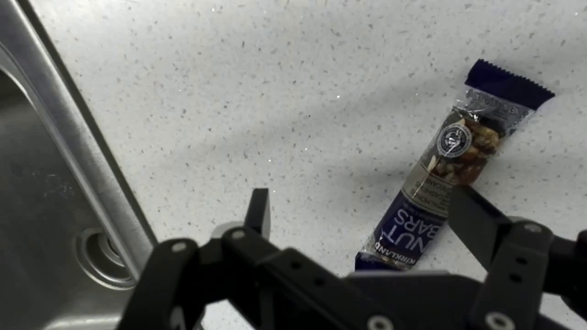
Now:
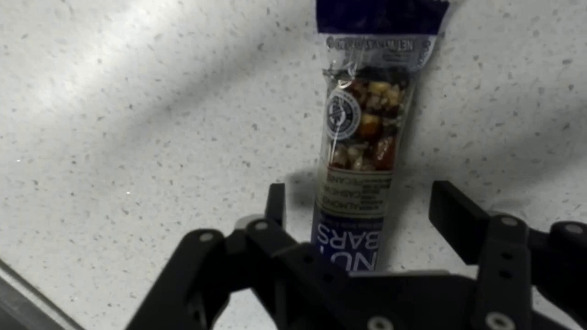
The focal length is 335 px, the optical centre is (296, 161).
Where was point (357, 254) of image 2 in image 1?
[419, 238]
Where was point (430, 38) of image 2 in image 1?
[529, 111]
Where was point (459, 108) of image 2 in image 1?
[524, 160]
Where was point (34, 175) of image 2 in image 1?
[186, 105]
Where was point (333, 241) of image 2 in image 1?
[407, 224]
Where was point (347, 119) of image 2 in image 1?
[459, 146]
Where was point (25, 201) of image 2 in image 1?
[166, 123]
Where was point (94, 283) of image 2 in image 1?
[187, 202]
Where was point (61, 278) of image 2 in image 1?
[160, 190]
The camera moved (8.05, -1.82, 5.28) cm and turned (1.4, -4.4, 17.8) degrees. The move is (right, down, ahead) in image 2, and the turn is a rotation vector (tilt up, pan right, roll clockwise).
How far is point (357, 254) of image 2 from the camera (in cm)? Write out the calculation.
In image 1: (419, 238)
Lens distortion: small
Corrected for the turn = (419, 238) rotated by (-1.4, 4.4, -17.8) degrees = (469, 202)
Shift in x = 469 - 357 = 112 px
Pixels from centre = 469 - 296 = 173 px
Depth = (focal length * move right - pixels from centre * move ahead) / shift = (335 * 8.05 - 173 * 5.28) / 112 = (2696.75 - 913.44) / 112 = 1783.31 / 112 = 15.9 cm
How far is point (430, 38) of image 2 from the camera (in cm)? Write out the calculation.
In image 1: (529, 111)
Lens distortion: small
Corrected for the turn = (529, 111) rotated by (-1.4, 4.4, -17.8) degrees = (540, 40)
Shift in x = 540 - 430 = 110 px
Pixels from centre = 540 - 296 = 244 px
Depth = (focal length * move right - pixels from centre * move ahead) / shift = (335 * 8.05 - 244 * 5.28) / 110 = (2696.75 - 1288.32) / 110 = 1408.43 / 110 = 12.8 cm
